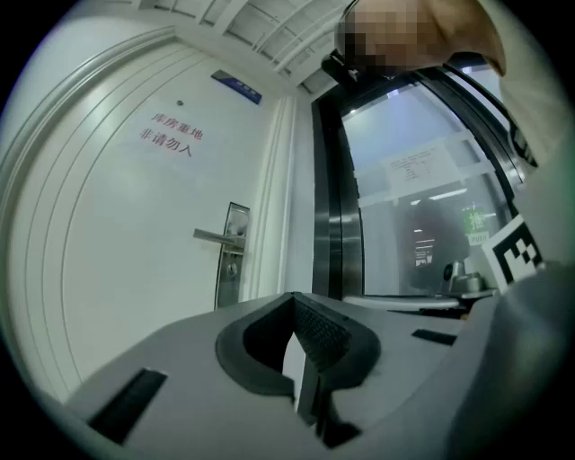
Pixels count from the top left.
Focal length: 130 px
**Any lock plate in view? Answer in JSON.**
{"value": true}

